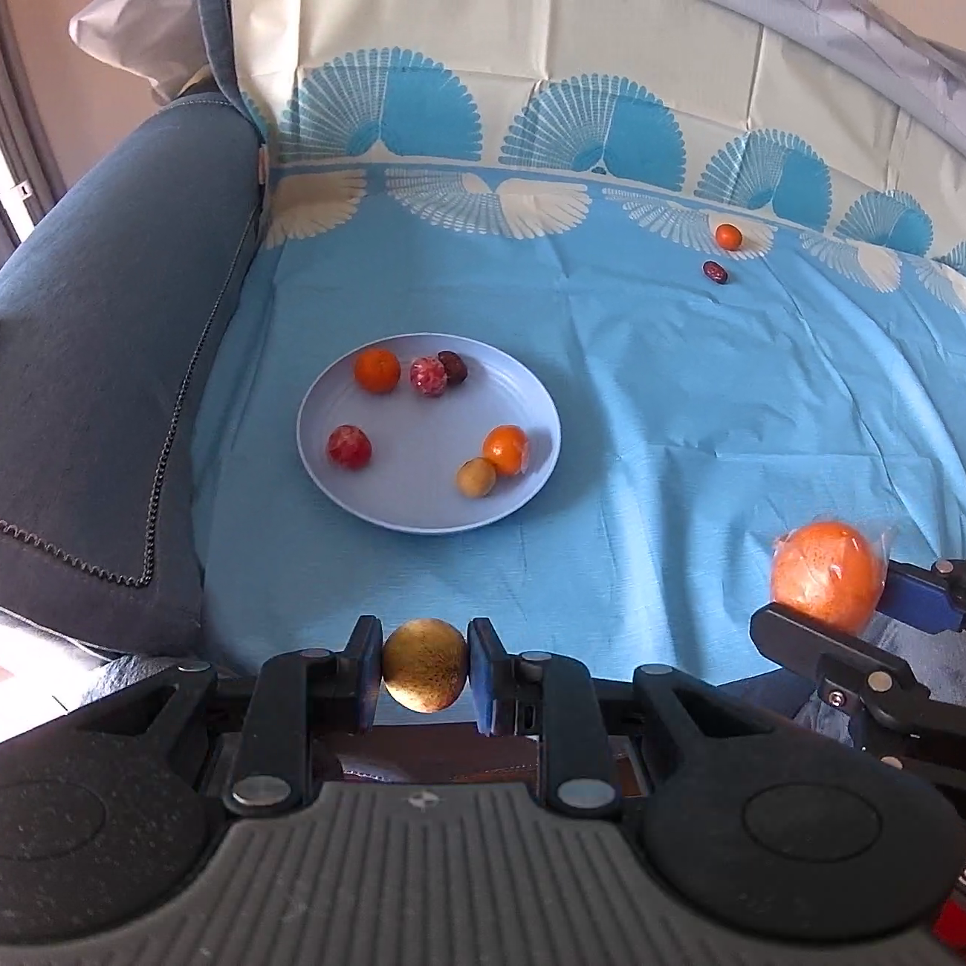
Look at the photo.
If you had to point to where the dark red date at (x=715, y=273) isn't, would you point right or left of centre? Left
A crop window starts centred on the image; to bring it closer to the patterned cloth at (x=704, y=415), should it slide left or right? Right
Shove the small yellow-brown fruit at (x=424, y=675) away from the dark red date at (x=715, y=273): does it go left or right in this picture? Left
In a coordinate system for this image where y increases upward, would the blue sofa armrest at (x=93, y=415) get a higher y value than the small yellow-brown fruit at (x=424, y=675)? Yes
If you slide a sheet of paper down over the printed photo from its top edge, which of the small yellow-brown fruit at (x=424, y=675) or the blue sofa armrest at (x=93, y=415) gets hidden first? The blue sofa armrest
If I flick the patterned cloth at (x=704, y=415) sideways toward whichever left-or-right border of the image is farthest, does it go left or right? Left
